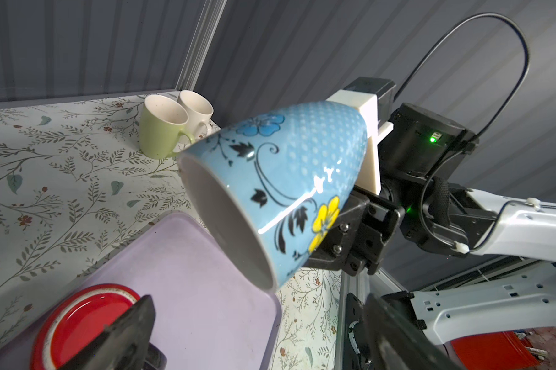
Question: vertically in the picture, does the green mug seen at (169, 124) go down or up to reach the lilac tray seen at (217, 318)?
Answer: down

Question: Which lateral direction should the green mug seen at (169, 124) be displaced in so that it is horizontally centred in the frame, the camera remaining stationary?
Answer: right

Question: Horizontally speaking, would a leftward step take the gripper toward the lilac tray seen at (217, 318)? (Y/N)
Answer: Y.

